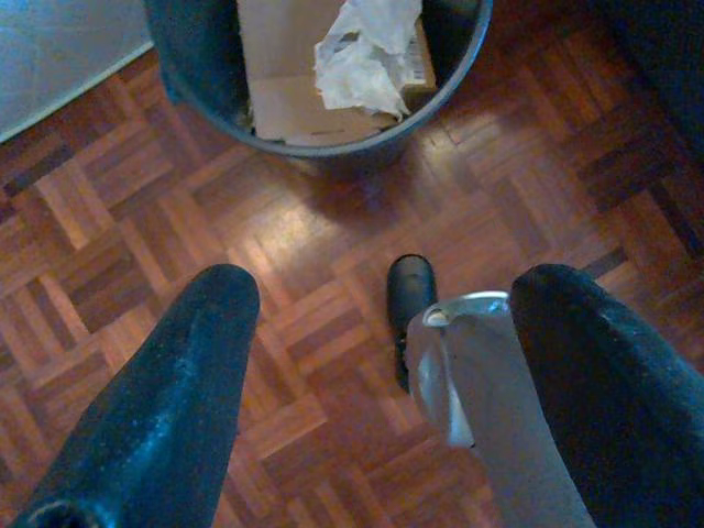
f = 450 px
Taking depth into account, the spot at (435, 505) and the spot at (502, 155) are 51.2 centimetres apart.
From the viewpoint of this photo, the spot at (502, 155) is 63.2 centimetres away.
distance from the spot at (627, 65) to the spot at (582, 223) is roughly 24.0 centimetres
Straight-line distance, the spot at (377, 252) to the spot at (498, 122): 25.7 centimetres.
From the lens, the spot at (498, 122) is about 63.3 centimetres away.
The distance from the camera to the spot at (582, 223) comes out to 62.5 centimetres.
